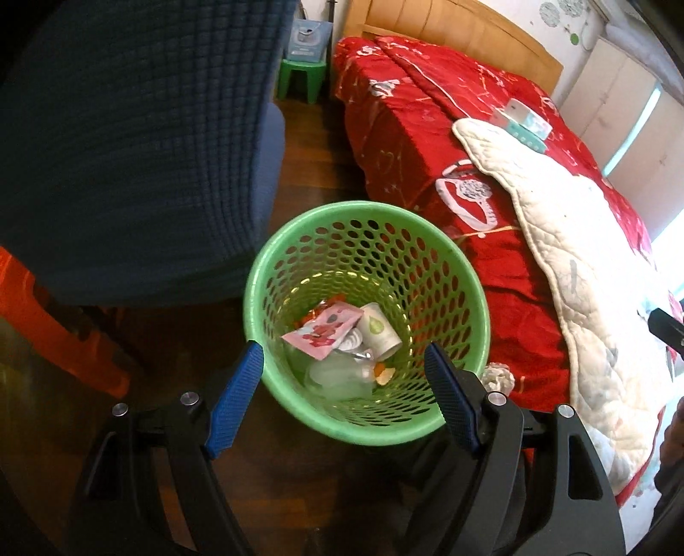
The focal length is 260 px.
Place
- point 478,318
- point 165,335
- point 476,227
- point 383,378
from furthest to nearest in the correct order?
point 165,335 → point 383,378 → point 476,227 → point 478,318

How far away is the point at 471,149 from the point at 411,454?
1.720 feet

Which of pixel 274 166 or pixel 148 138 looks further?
pixel 274 166

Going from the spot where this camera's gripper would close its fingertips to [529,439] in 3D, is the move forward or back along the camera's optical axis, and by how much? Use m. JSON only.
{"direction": "back", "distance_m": 0.075}

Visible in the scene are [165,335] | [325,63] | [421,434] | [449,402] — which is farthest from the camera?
[325,63]

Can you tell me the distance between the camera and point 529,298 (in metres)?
0.285

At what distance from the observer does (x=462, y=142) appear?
442 millimetres

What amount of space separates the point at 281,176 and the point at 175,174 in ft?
3.065

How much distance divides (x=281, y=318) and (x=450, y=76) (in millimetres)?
1039

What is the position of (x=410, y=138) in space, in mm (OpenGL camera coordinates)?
(143, 295, -500)

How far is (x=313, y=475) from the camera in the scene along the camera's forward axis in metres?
0.495

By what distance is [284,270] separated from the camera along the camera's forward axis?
307 mm

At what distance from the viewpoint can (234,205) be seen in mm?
190

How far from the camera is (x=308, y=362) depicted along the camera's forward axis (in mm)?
424

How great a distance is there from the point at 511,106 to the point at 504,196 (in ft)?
1.237

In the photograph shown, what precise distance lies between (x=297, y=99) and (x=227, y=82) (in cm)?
167.6

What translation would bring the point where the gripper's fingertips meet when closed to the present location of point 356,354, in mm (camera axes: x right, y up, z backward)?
(21, -92, -285)

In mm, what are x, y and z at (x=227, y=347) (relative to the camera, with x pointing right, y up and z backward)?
(-300, -183, -617)

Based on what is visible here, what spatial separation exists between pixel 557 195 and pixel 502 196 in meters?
0.116

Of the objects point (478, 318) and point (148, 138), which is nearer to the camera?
point (148, 138)

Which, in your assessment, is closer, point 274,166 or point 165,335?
point 274,166

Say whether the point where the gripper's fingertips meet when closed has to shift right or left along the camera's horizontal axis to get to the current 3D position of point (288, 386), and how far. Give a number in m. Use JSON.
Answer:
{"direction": "left", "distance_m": 0.047}

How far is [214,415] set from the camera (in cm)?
6.5

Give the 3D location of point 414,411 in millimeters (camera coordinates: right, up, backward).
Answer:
(75, -144, -250)

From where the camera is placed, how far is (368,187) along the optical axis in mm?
744

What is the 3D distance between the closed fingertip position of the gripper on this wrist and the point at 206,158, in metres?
0.139

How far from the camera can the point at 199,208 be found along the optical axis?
0.176 metres
